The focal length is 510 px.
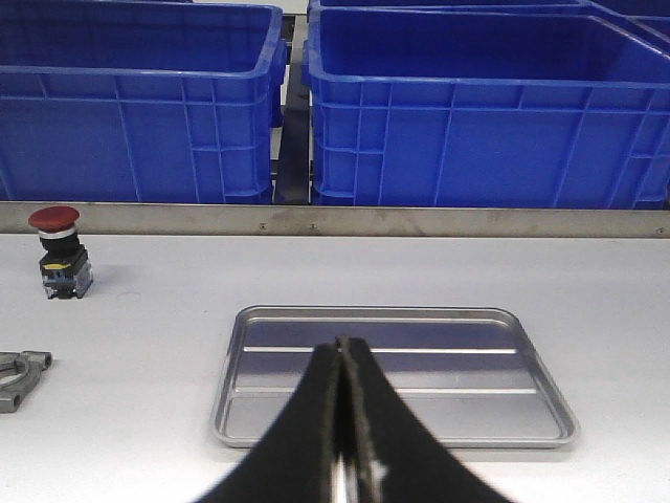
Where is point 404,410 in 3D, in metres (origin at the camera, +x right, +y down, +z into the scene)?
(0.012, 0.028, 0.084)

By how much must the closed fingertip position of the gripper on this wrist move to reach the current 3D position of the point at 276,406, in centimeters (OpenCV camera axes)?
(-4.0, 8.1, 23.5)

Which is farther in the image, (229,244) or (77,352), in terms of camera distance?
(229,244)

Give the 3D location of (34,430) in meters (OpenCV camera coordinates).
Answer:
(-0.190, 0.122, 0.332)

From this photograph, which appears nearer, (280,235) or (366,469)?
(366,469)

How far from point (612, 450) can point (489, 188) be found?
0.312 meters

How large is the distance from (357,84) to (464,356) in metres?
0.274

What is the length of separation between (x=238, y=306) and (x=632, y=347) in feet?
1.087

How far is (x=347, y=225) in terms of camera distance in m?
0.586

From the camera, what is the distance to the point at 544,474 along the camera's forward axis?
0.311 meters

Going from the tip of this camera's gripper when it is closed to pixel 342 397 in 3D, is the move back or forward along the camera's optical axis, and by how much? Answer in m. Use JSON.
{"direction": "back", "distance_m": 0.026}

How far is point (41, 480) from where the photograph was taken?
299 mm

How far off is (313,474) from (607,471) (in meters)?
0.320

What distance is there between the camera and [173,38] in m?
0.761

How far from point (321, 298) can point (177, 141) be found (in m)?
0.225

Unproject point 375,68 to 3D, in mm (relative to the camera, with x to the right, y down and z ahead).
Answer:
(67, -264, 801)

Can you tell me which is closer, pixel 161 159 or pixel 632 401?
pixel 632 401

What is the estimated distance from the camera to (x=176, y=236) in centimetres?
57.5

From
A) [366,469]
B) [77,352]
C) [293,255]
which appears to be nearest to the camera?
[366,469]

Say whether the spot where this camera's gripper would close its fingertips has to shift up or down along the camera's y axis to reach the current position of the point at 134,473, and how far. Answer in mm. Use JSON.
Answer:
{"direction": "down", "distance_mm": 105}

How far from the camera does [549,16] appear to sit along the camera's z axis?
0.769 metres

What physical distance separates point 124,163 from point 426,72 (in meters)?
0.483

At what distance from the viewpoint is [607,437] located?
0.339 m

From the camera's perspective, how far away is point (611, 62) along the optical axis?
698 millimetres

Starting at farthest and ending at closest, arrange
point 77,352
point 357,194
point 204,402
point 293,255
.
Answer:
point 357,194, point 293,255, point 77,352, point 204,402

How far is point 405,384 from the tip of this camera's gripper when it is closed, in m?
0.271

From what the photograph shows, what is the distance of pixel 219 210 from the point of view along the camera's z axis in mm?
573
